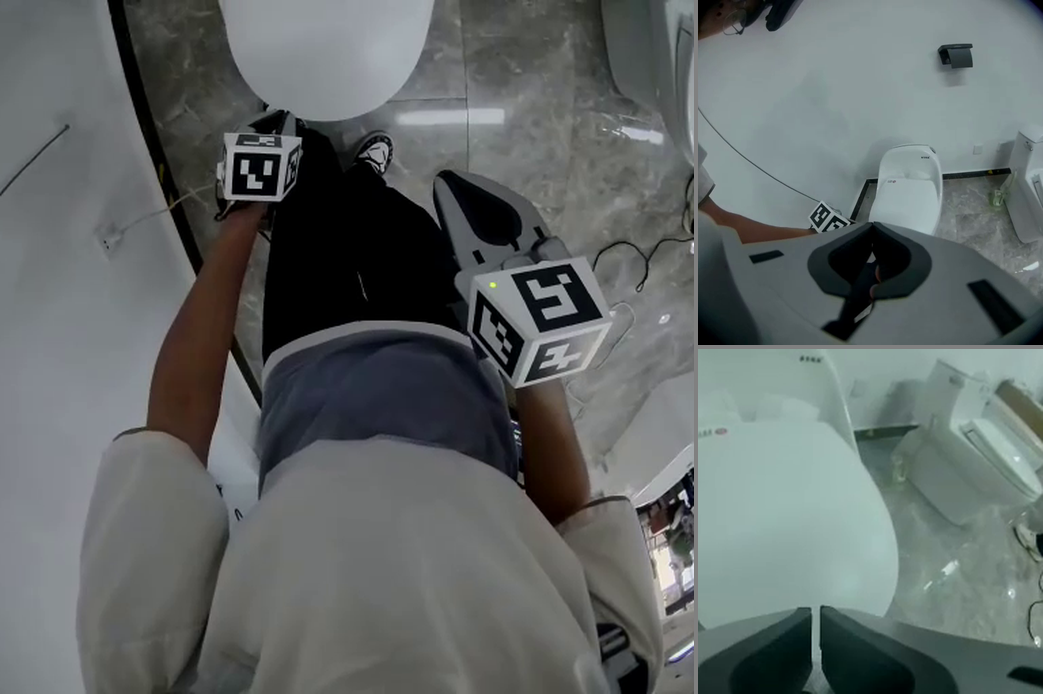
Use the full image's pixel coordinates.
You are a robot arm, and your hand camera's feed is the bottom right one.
> What is the true 3D distance from the white oval plastic toilet lid @ (772, 529) to the spot at (873, 352) (cm)?
approx 87.4 cm
> Next, the distance between the spot at (788, 527) and the spot at (887, 592). Measure in cm.
18.2 cm or so.
> Tell me: the spot at (952, 631) or the white oval plastic toilet lid @ (772, 529), which is nearer the camera?
The nearer one is the white oval plastic toilet lid @ (772, 529).
> Find the distance between the spot at (730, 609) and the spot at (737, 525). Measure in cm.
~11.5 cm
> The spot at (779, 384) and the spot at (952, 631): distance (cm)?
I get 102.2 cm.
